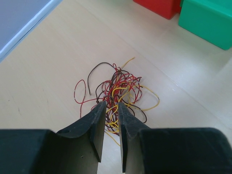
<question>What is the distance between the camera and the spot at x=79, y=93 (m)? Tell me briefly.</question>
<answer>The range from the camera to the spot at x=79, y=93 is 0.300 metres.</answer>
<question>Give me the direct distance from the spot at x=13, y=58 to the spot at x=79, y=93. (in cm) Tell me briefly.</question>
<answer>The estimated distance from the spot at x=79, y=93 to the spot at x=13, y=58 is 22.7 centimetres.</answer>
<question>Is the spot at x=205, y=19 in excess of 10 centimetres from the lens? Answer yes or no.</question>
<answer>yes</answer>
